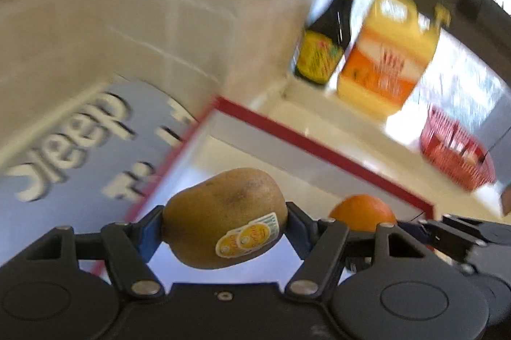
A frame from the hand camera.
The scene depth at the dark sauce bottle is forty-two centimetres.
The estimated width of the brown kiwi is six centimetres.
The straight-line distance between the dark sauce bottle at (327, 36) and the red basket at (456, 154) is thirty-three centimetres.
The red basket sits thirty-seven centimetres from the camera.
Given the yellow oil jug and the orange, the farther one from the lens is the yellow oil jug.
